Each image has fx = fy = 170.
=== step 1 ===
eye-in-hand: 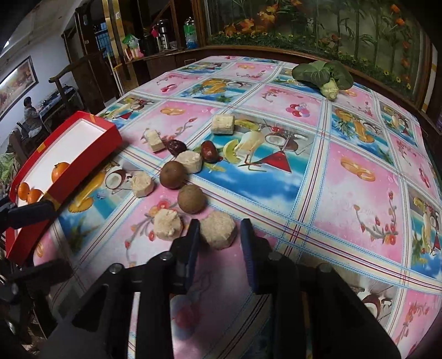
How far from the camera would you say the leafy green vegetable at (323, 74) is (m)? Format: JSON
{"answer_m": 0.250}
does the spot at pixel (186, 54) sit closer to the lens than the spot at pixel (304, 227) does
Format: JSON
{"answer": false}
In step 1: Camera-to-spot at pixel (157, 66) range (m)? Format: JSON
{"answer_m": 1.274}
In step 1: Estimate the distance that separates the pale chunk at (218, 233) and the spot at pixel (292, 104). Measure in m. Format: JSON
{"answer_m": 0.252}
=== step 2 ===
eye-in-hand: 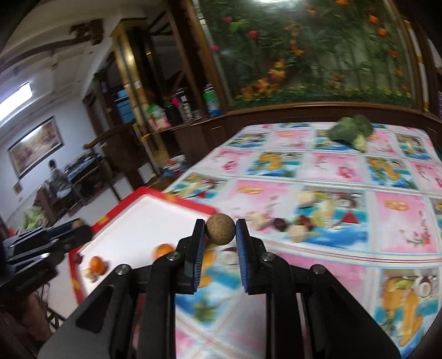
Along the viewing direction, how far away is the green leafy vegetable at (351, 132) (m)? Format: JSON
{"answer_m": 0.323}
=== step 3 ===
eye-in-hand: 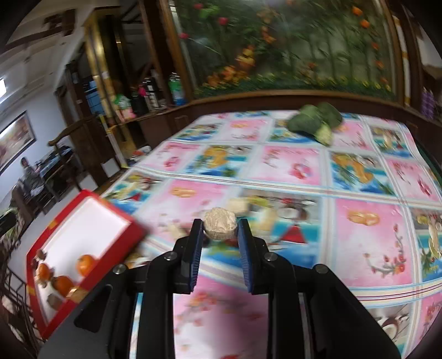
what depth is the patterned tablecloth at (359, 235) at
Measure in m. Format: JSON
{"answer_m": 0.146}
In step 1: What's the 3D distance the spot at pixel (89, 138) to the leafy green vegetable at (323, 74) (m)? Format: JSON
{"answer_m": 0.469}
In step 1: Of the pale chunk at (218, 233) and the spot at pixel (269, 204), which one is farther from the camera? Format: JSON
{"answer": "spot at pixel (269, 204)"}
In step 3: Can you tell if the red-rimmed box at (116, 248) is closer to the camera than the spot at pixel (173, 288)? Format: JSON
{"answer": false}
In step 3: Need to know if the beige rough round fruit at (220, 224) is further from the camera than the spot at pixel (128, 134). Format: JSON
{"answer": false}
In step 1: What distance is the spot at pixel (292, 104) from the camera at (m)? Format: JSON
{"answer_m": 0.252}
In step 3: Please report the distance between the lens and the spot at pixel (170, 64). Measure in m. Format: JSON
{"answer_m": 1.348}
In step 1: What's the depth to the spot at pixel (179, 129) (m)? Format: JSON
{"answer_m": 0.226}
